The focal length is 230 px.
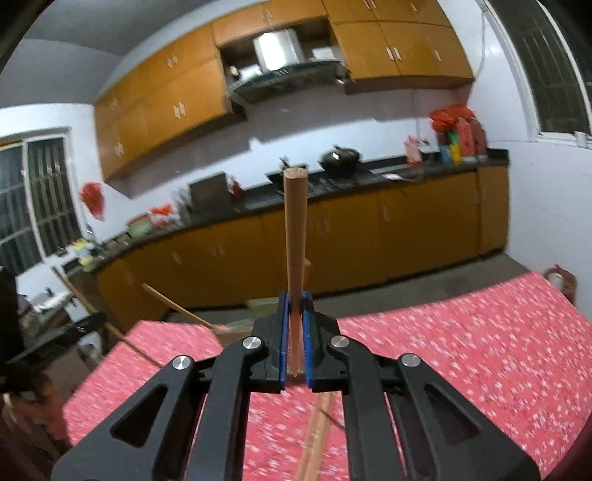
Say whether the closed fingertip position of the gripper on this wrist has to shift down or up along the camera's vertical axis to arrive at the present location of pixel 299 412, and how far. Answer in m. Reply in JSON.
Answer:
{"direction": "down", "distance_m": 0.232}

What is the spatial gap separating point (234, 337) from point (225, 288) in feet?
4.870

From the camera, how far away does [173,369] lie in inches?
2.38

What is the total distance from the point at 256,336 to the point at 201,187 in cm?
217.2

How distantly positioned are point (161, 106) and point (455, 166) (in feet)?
7.733

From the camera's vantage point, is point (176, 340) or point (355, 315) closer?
point (176, 340)

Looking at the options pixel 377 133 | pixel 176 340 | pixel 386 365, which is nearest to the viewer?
pixel 386 365

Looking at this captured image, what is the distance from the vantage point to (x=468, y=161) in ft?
4.280

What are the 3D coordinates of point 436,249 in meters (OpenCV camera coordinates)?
(0.999, 0.063, 1.408)

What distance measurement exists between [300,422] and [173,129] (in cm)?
200.6

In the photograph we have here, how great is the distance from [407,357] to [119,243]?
101.22 inches

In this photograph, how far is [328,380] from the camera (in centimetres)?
6.5

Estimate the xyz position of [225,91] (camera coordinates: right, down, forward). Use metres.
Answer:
(-0.528, -1.119, 1.398)

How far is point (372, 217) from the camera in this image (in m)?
1.392

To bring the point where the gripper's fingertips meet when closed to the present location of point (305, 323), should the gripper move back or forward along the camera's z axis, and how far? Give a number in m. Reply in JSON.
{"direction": "back", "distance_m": 0.036}

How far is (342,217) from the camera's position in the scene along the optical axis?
1.416 metres

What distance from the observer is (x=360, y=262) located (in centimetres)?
150.7

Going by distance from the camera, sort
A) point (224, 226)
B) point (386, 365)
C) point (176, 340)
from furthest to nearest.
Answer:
point (224, 226) > point (176, 340) > point (386, 365)

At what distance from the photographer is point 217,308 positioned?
1829 millimetres

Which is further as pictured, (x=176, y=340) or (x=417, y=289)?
(x=417, y=289)

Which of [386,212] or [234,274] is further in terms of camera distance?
[234,274]

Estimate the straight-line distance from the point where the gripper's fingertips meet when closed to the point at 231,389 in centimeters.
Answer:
7.7

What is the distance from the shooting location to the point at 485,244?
133.5 centimetres

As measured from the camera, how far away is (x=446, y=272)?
4.809ft

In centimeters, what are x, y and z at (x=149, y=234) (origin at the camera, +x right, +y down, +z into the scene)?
(-133.2, -5.4, 178.0)

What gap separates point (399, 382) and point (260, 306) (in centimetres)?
31.1

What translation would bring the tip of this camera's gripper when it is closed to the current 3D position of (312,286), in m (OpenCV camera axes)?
(0.116, 0.294, 1.480)
